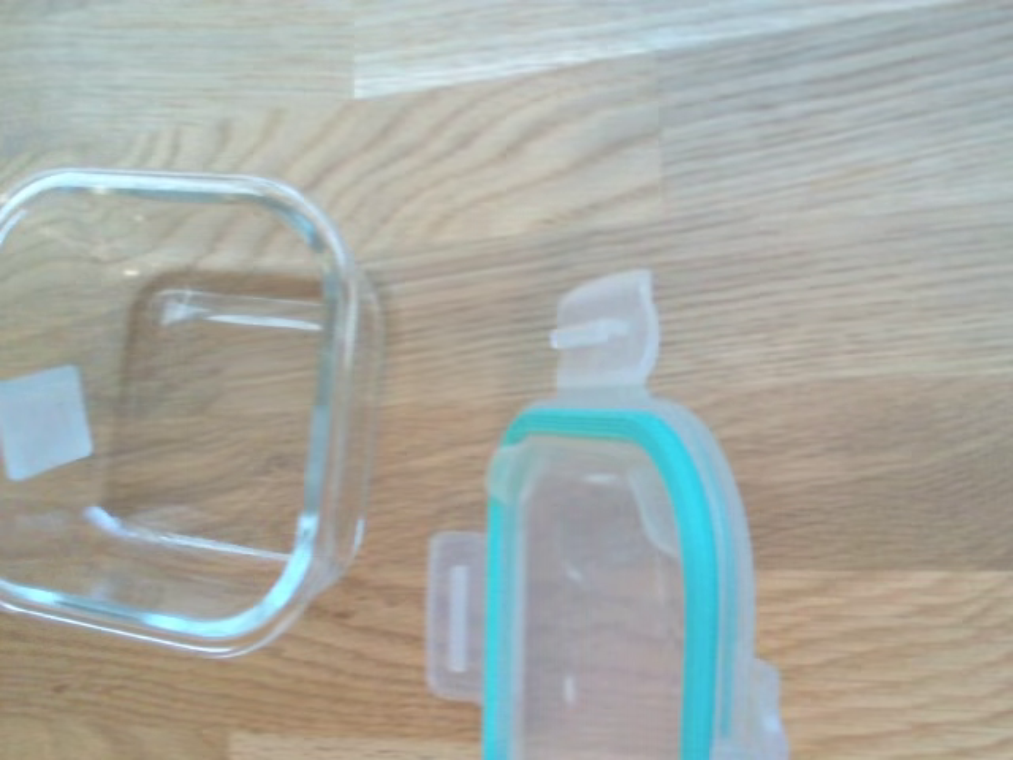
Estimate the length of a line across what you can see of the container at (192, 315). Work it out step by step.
True size ≈ 13.3 cm
Opposite edges: (190, 174), (190, 649)
Size in pixels = 649 - 174 = 475 px
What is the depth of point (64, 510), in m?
0.330
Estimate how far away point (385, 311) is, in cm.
30.2
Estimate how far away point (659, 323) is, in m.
0.274
